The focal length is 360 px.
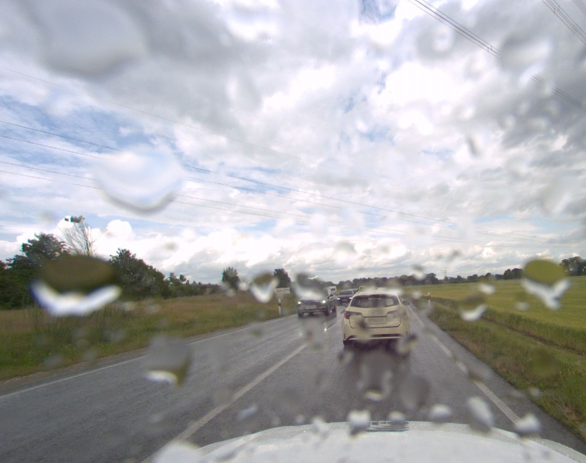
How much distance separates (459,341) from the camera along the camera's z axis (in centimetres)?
848

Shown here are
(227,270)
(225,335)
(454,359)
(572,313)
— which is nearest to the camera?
(454,359)

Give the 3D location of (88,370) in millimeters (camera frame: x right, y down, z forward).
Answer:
(-3981, 2822, 8065)

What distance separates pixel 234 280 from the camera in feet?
229

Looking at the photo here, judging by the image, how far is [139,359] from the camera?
8800 mm

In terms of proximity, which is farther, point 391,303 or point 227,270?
point 227,270

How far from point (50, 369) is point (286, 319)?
1182 centimetres

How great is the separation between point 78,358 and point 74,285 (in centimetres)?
7673

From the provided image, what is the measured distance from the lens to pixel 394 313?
311 inches

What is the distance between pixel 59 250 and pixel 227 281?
32758 mm

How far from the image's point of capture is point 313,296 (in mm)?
21526

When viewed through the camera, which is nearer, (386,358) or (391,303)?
(386,358)

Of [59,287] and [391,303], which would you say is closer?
[391,303]

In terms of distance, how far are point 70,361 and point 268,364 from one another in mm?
5020

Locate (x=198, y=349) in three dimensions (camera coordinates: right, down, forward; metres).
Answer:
(-2.45, 3.17, 10.24)

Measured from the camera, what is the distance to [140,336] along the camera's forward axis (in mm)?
14127

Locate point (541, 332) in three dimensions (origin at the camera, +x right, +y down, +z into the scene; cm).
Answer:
(941, 368, 1166)

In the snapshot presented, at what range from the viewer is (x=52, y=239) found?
80.6 metres

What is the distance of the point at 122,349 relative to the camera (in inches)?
446

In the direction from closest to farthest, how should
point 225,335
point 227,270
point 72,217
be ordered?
1. point 225,335
2. point 227,270
3. point 72,217

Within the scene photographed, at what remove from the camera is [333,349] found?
8333 mm

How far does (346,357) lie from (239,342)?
390cm

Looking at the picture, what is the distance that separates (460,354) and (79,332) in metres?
12.4
